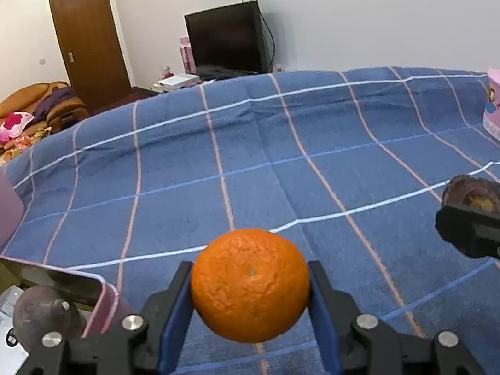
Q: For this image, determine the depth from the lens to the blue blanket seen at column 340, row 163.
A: 267 mm
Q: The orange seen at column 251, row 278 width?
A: 44 mm
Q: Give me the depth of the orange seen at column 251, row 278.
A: 94 mm
